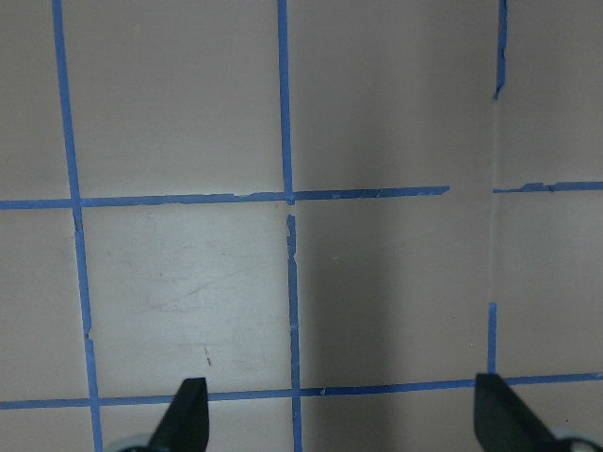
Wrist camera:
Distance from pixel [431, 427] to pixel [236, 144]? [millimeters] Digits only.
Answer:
420
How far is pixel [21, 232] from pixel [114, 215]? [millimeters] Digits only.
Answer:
107
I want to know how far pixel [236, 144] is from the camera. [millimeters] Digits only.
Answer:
493
